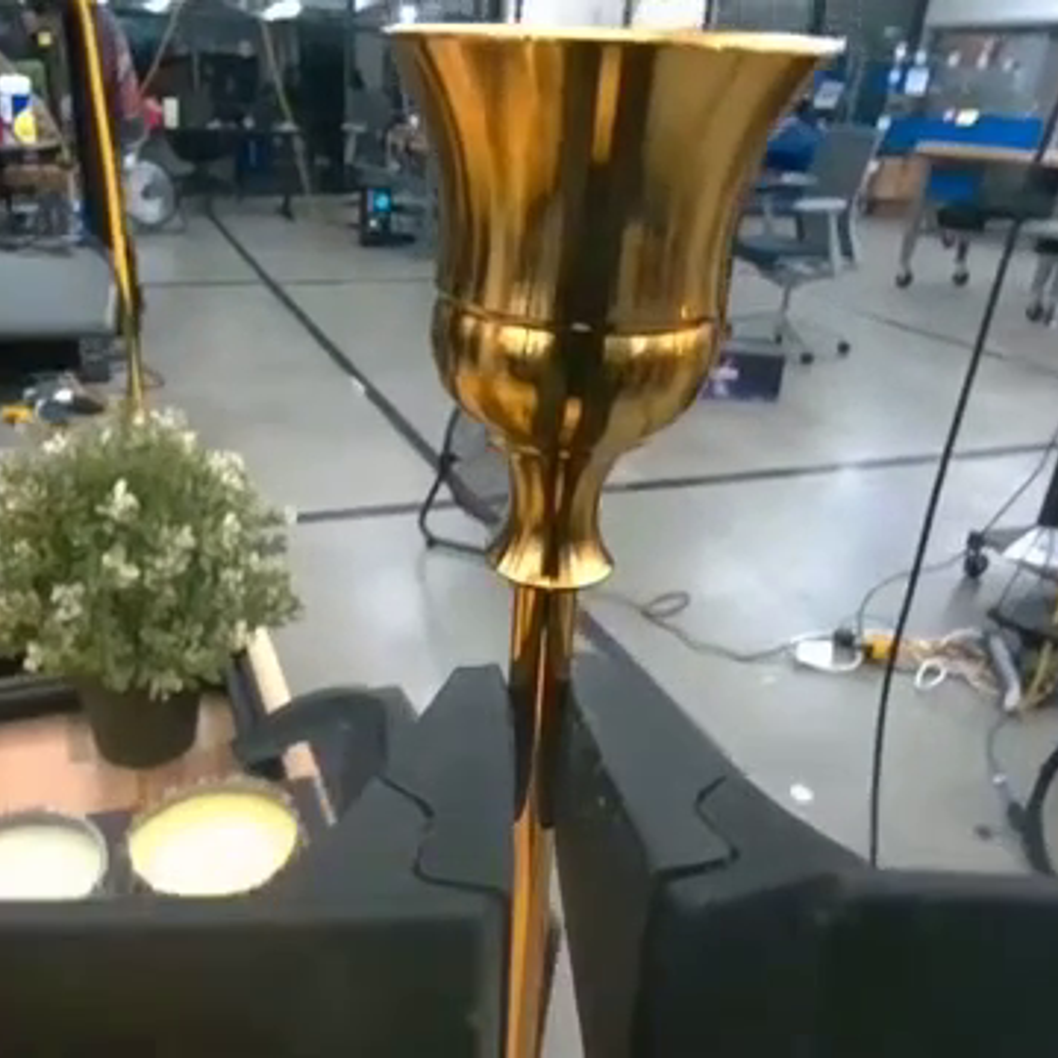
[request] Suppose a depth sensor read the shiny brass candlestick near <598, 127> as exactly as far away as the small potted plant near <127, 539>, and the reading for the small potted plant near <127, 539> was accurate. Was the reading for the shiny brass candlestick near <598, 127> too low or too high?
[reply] Too high.
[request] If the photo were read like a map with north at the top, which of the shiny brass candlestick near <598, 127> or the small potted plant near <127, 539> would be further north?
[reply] The shiny brass candlestick.
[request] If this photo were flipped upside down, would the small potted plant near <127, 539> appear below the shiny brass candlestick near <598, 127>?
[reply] No.
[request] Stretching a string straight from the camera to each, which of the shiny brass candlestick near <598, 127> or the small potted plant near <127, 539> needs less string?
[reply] The shiny brass candlestick.
